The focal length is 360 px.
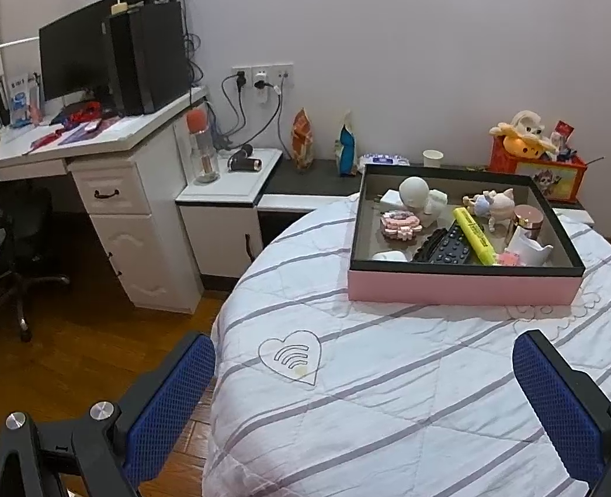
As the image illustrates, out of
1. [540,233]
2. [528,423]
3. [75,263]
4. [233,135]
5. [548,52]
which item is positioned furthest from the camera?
[75,263]

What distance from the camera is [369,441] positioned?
0.908 feet

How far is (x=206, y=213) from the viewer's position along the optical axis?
121.6cm

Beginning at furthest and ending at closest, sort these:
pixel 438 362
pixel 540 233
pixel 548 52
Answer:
pixel 548 52, pixel 540 233, pixel 438 362

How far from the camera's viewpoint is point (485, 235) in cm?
43.0

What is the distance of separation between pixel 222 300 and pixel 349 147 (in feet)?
2.55

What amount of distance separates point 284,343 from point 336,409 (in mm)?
93

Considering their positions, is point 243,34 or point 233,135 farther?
point 233,135

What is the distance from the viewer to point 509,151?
1.02 metres

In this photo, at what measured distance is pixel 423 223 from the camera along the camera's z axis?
49.5cm

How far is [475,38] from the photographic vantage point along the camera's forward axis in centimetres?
101.0

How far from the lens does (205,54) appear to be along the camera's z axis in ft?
4.08

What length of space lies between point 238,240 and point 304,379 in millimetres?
980

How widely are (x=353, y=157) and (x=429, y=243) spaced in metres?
0.86

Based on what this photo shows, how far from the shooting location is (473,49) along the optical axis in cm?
103.8

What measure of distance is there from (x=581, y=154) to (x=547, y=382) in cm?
159.5

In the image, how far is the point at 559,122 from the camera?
1079 millimetres

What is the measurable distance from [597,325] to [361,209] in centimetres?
34.8

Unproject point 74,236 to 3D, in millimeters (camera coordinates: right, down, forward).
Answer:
(-1444, -52, 1902)

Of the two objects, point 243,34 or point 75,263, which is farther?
point 75,263

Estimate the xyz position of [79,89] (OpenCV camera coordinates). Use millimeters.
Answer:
(-1025, -659, 1241)

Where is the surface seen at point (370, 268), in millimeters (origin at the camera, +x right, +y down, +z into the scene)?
(69, 21, 381)
